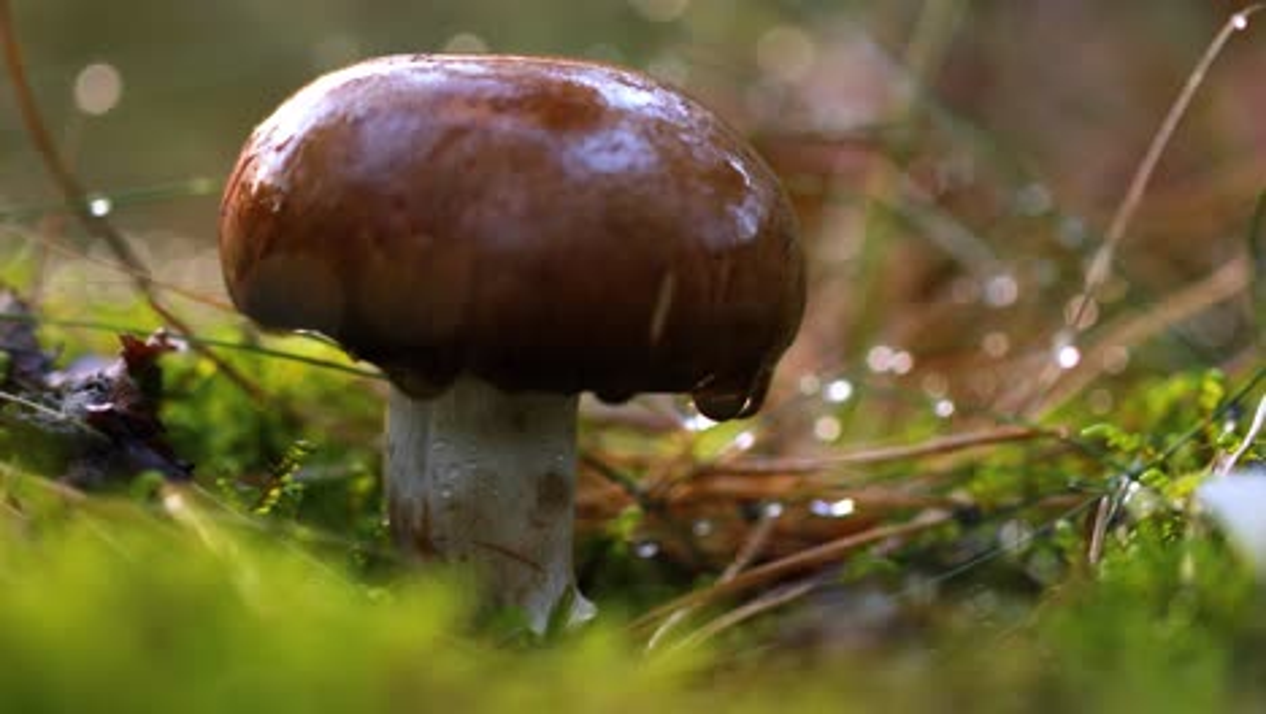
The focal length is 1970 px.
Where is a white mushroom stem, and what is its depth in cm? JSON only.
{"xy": [490, 490], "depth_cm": 20.2}
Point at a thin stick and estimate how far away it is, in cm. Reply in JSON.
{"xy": [880, 453], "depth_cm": 24.9}
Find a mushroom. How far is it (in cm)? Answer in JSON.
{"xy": [512, 277], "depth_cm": 17.6}
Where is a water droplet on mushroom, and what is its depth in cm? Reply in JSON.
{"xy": [731, 398], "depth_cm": 20.3}
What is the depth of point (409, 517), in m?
0.20
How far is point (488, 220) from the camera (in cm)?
17.5
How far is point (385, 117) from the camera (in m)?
0.18
